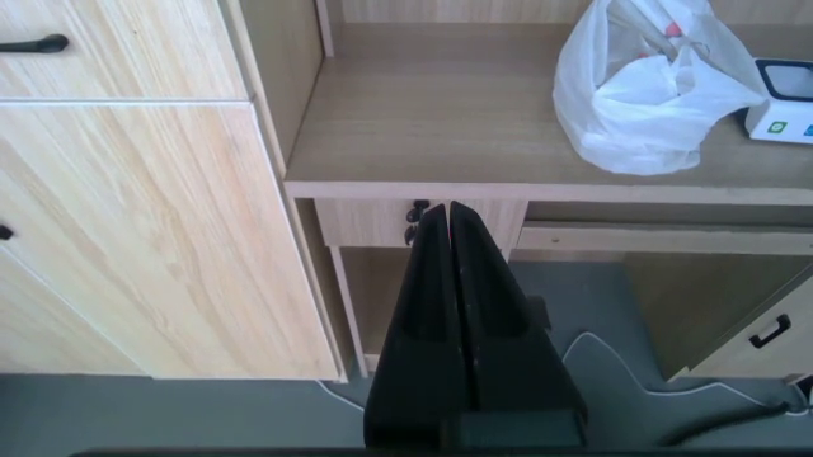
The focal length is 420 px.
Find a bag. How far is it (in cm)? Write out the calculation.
Location: (656, 70)
Opposite edges: (554, 87), (762, 87)
Size in pixels = 762 - 554 = 208 px
True size ≈ 23.5 cm
Distance = focal length × true size / size in pixels = 420 × 23.5 / 208 = 47.5 cm
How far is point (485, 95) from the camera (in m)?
0.609
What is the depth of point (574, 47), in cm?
50.5
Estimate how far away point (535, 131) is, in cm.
55.6
